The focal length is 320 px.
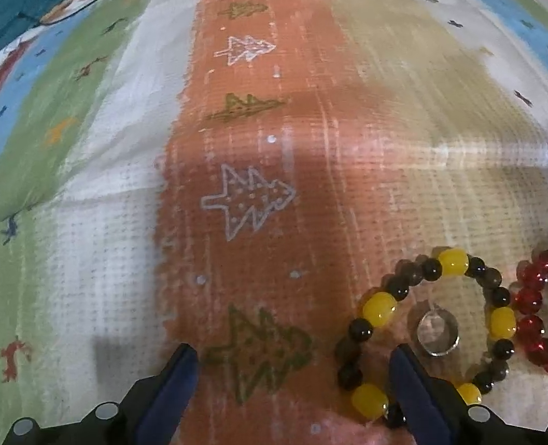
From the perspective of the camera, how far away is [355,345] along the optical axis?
0.110 m

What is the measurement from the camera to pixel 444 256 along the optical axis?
0.122 meters

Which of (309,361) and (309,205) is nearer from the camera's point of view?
(309,361)

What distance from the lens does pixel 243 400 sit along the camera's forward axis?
0.102m

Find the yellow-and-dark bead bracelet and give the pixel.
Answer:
(452,261)

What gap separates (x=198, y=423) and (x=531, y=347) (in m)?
0.145

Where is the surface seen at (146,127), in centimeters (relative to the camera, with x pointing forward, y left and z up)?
(17.4, 7.5, 5.8)

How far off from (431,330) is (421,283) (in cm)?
2.0

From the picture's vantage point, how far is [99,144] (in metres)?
0.172

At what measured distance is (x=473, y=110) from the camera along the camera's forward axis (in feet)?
0.519

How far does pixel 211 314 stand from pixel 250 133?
88 mm

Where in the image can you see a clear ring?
[439,337]

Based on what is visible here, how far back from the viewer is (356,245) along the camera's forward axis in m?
0.130

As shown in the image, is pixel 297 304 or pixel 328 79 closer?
pixel 297 304

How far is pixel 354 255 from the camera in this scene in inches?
5.04

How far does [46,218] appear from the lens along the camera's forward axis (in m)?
0.146

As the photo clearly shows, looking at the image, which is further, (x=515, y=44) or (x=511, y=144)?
(x=515, y=44)

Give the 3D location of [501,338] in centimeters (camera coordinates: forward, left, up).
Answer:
(10.3, -9.6, -4.6)

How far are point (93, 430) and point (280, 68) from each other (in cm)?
20.5
